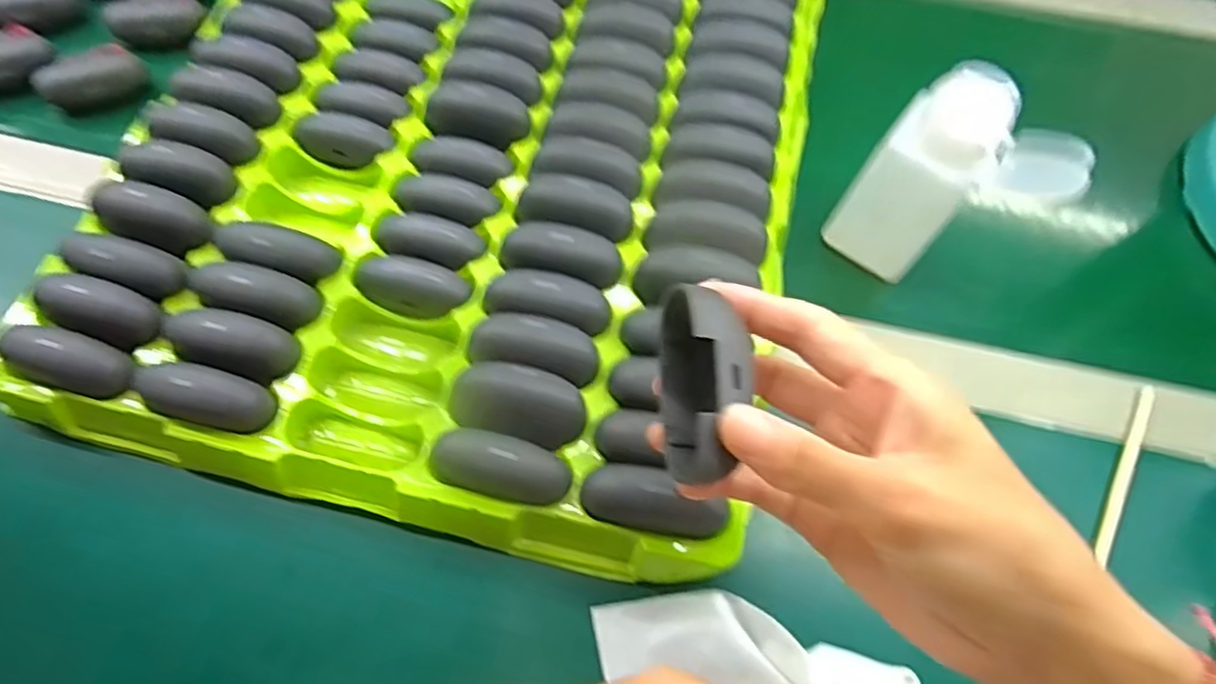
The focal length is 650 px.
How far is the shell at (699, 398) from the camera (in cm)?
22.4
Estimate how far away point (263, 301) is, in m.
0.33
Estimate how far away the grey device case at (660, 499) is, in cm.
29.9
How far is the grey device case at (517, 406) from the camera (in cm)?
31.7
